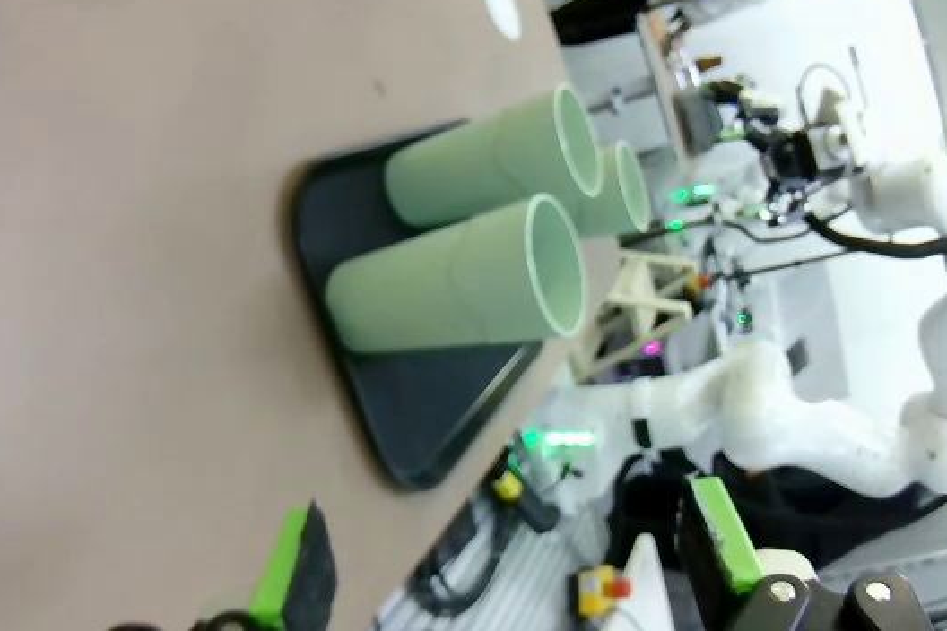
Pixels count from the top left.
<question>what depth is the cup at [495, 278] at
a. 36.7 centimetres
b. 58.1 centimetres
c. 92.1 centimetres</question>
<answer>a.</answer>
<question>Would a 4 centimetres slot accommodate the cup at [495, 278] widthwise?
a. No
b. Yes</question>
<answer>a.</answer>
